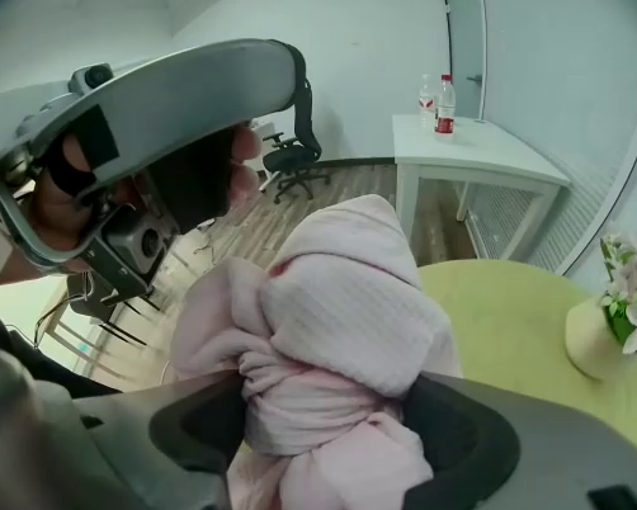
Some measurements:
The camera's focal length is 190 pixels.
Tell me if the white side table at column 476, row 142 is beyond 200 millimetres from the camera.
Yes.
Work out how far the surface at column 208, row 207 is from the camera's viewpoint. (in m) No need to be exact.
0.11 metres.
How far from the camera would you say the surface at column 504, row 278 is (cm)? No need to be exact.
23 centimetres.
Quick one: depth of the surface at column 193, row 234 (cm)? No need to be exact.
223 centimetres.
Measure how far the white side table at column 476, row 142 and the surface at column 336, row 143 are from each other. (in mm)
2017 millimetres.
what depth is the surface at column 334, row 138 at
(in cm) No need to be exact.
223 centimetres.
